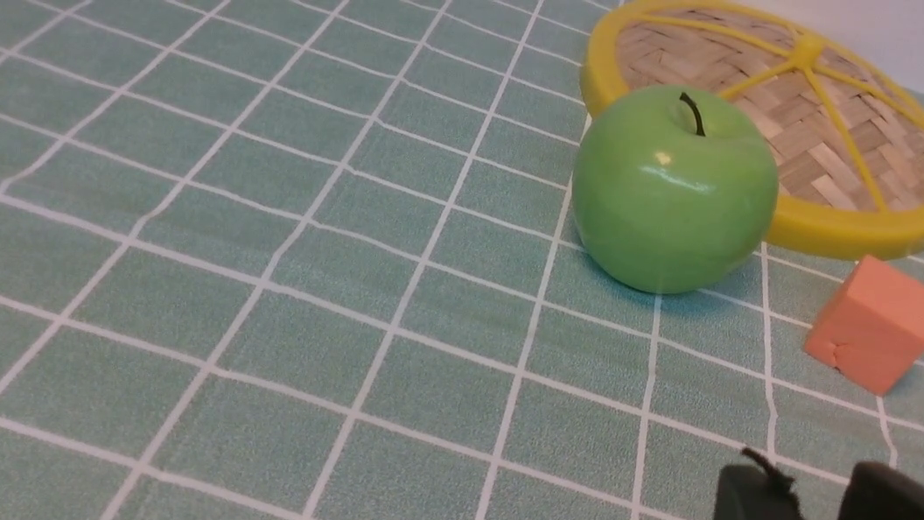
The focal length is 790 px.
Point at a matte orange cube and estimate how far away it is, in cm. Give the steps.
Pixel: (872, 324)
Opposite edges: (845, 376), (907, 276)
Span in the image = √((907 − 845)² + (376 − 276)²) = 118 px
True span ≈ 4.7 cm
Depth = focal length × true span / span in the image = 790 × 4.7 / 118 = 31.5 cm
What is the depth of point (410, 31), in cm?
42.4
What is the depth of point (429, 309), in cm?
29.2
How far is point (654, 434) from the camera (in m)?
0.28
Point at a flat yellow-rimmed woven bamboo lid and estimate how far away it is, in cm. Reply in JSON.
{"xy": [821, 122], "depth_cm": 40.4}
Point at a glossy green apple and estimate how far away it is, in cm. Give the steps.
Pixel: (672, 189)
Opposite edges: (645, 292), (700, 90)
Span in the image = √((700 − 645)² + (292 − 90)²) = 209 px
True span ≈ 8.1 cm
Depth = focal length × true span / span in the image = 790 × 8.1 / 209 = 30.6 cm
